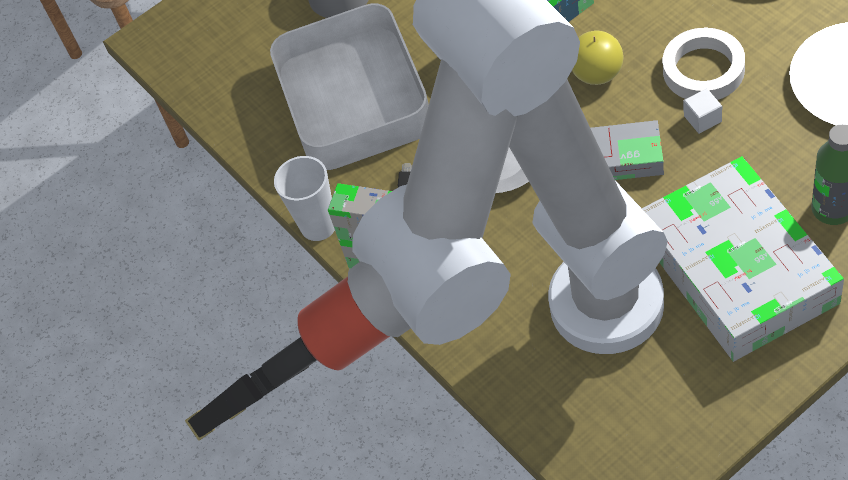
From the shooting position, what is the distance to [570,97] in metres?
1.475

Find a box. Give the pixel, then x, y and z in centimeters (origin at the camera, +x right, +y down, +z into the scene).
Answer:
(631, 149), at (26.8, -11.7, 196.9)

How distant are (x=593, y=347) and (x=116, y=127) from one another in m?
1.649

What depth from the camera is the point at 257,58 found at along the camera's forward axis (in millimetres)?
2195

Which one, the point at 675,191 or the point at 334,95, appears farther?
the point at 334,95

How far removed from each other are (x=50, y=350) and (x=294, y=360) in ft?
5.114

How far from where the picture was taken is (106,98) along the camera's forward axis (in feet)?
10.658

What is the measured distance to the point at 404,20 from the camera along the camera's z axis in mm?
2192

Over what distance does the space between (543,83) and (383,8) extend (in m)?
0.803

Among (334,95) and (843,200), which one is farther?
(334,95)

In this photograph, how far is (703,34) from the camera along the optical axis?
206.4 cm

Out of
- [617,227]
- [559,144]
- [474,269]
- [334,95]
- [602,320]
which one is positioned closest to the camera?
[474,269]

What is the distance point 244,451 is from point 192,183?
24.58 inches

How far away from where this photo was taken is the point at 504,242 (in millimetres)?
1958

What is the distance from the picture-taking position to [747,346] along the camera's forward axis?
5.911ft

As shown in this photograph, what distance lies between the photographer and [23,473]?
2.780m

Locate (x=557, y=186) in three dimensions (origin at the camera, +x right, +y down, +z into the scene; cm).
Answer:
(13.7, -5.5, 156.4)

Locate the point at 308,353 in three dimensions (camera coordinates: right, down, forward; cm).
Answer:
(-11.2, 11.0, 147.4)
